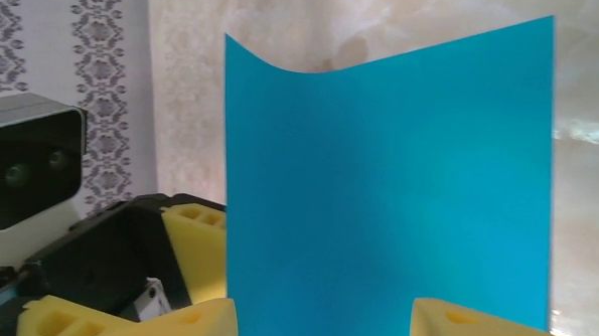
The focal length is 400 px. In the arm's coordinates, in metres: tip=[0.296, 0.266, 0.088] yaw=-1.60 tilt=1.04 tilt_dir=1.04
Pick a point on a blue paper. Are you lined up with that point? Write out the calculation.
Blue paper: pixel (390, 178)
Spot straight below the gripper: (514, 263)
Offset right in the image ≈ -0.061 m
Offset up in the image ≈ 0.027 m
Image right, in the arm's axes = (cos(yaw), sin(yaw)) = (cos(-1.60), sin(-1.60)) = (-0.029, -1.000)
Image up, in the arm's axes = (-sin(yaw), cos(yaw)) = (1.000, -0.029)
Move = offset right × image right + offset up × image up = -0.061 × (-0.029, -1.000) + 0.027 × (1.000, -0.029) = (0.029, 0.060) m
New position = tip + move = (0.296, 0.266) + (0.029, 0.060) = (0.325, 0.326) m
Distance to move = √(0.029² + 0.060²) = 0.067 m
Lined up (within 0.02 m)? 0.067 ≥ 0.02, so no
